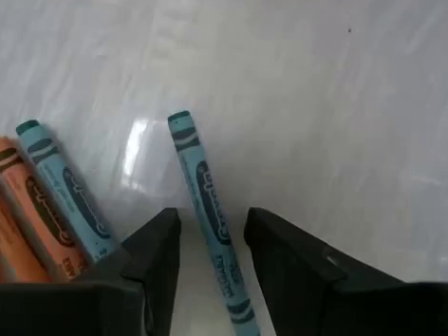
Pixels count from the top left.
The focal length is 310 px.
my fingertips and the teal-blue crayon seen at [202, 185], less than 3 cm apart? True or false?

True

